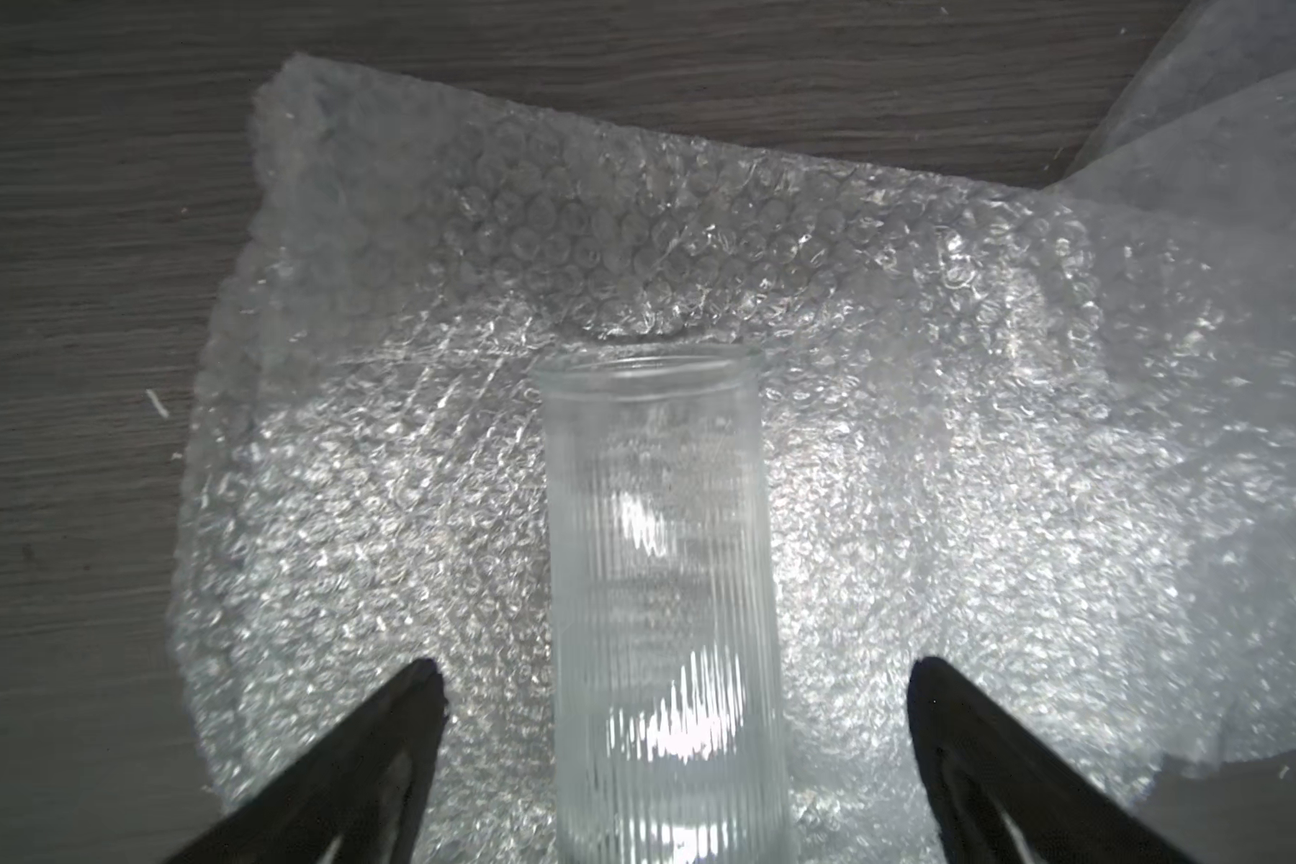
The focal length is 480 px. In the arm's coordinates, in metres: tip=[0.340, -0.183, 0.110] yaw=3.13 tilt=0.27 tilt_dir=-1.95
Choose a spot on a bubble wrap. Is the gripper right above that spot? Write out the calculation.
Bubble wrap: at (1050, 388)
Going straight down, the gripper lands at: (644, 512)
Error right in the picture ≈ 0.146 m
Error up in the picture ≈ 0.041 m
Picture right, in the arm's axes = (cos(yaw), sin(yaw)) = (cos(3.13), sin(3.13)) = (-1.000, 0.012)
Picture up, in the arm's axes = (-sin(yaw), cos(yaw)) = (-0.012, -1.000)
Move = error right × picture right + error up × picture up = 0.146 × (-1.000, 0.012) + 0.041 × (-0.012, -1.000) = (-0.146, -0.039) m
New position = tip + move = (0.340, -0.183) + (-0.146, -0.039) = (0.194, -0.222) m
Distance to move = √((-0.146)² + (-0.039)²) = 0.151 m
Lined up (within 0.02 m)? 0.151 ≥ 0.02, so no
